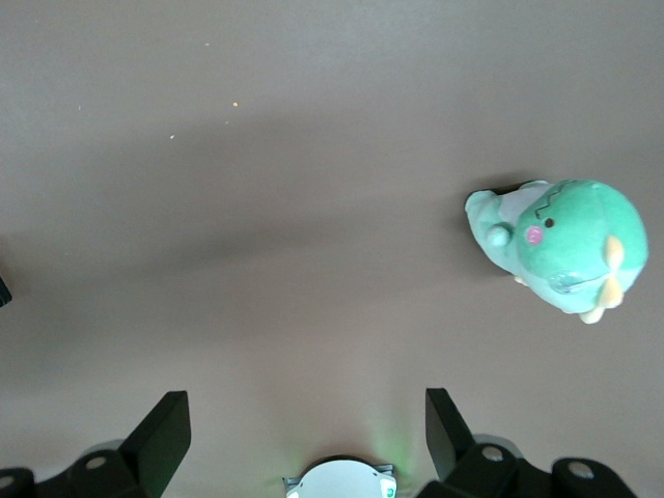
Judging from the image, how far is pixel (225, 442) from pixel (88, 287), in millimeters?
About 320 millimeters
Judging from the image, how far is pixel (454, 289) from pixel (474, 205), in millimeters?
About 128 millimeters
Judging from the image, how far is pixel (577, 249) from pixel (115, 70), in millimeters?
About 478 millimeters
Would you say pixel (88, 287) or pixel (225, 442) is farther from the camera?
Pixel (225, 442)
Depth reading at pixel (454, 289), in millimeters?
About 543 millimeters
